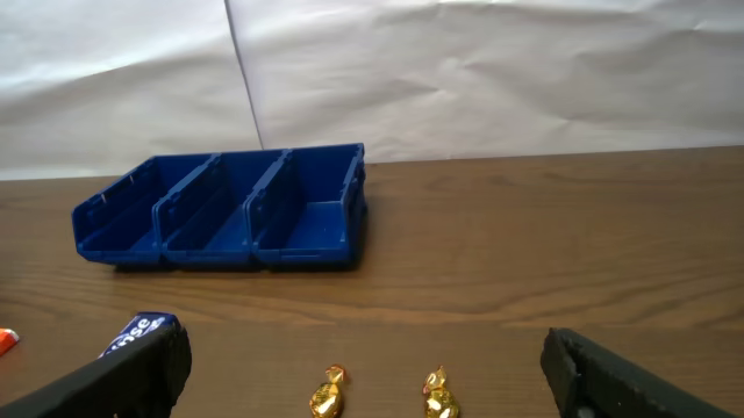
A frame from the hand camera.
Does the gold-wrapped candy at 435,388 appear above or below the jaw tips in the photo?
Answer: below
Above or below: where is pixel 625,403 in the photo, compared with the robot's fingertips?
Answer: below
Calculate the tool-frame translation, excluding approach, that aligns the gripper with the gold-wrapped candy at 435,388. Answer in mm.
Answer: right 43, down 157
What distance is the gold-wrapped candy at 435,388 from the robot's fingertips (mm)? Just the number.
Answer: 191
